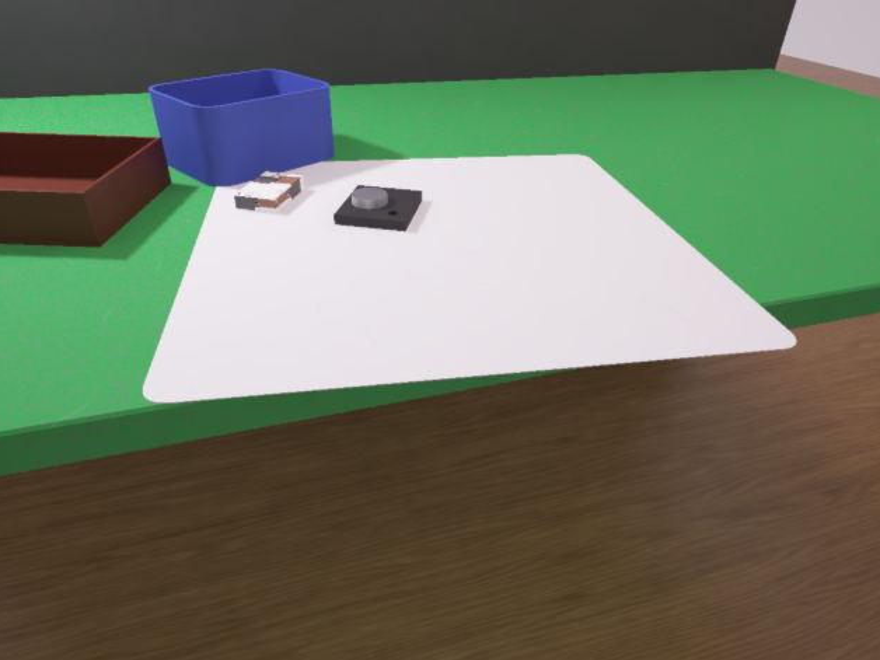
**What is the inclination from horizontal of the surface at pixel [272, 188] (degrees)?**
1

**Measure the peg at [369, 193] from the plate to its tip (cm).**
0.8

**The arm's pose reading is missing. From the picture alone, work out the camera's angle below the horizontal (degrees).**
34

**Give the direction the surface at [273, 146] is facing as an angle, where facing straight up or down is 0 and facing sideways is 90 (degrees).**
90

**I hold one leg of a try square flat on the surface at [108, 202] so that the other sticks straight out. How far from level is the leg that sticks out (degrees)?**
0

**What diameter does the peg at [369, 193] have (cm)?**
3.1

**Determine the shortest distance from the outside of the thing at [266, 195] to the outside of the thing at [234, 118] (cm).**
2.1

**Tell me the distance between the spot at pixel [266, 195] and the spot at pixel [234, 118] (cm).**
9.1

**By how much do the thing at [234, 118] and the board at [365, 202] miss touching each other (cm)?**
9.8

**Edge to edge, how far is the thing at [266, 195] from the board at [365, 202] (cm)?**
5.3

